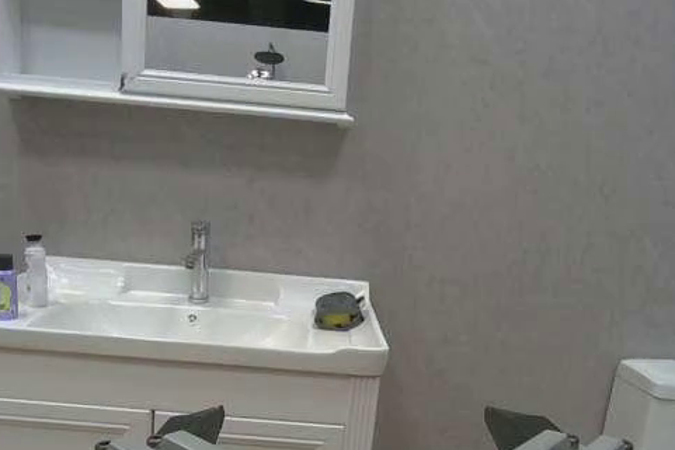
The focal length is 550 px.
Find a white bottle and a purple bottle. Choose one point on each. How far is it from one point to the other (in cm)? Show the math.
White bottle: pixel (34, 255), depth: about 110.0 cm
Purple bottle: pixel (3, 281), depth: about 100.2 cm
Gap in the image plane: about 5.3 cm
Depth gap = 110.0 - 100.2 = 9.8 cm
Straight-line distance = sqrt(gap in the image plane^2 + depth gap^2) = sqrt(5.3^2 + 9.8^2) = 11.1 cm
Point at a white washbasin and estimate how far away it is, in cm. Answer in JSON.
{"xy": [121, 309], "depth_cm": 123.5}
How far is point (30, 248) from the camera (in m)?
1.10
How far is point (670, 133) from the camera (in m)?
1.30
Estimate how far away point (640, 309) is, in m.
1.37
